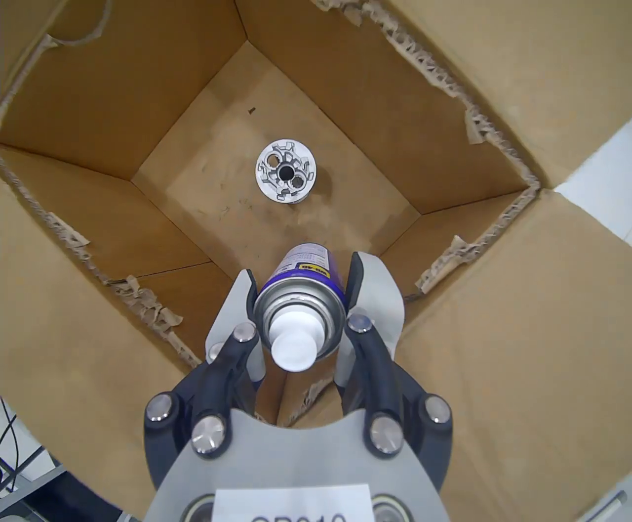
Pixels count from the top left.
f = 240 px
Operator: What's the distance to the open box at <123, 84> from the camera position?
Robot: It's roughly 0.203 metres from the lens.
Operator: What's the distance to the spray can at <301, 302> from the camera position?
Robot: It's roughly 0.096 metres from the lens.
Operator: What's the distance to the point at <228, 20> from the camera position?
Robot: It's roughly 0.235 metres from the lens.
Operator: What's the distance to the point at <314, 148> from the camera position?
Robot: It's roughly 0.280 metres from the lens.
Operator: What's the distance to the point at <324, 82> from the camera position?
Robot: It's roughly 0.221 metres from the lens.
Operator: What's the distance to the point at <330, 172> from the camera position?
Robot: It's roughly 0.282 metres from the lens.
